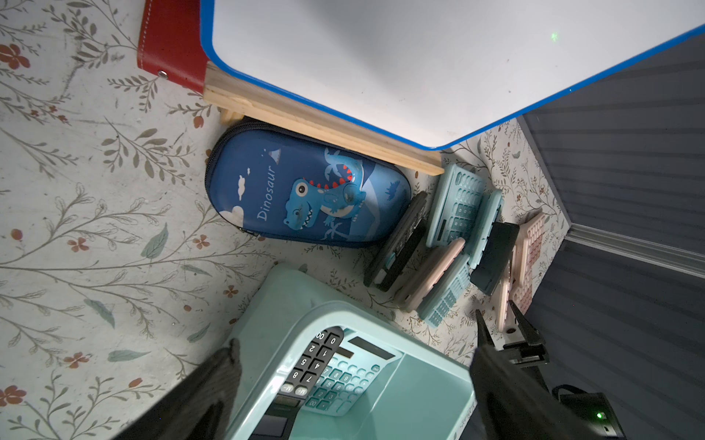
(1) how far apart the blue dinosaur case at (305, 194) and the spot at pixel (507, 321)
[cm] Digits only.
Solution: 50.3
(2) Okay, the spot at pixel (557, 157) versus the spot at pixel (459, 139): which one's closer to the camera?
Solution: spot at pixel (459, 139)
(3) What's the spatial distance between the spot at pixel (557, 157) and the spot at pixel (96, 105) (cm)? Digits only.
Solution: 73.5
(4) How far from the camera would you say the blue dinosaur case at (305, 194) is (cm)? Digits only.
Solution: 24.8
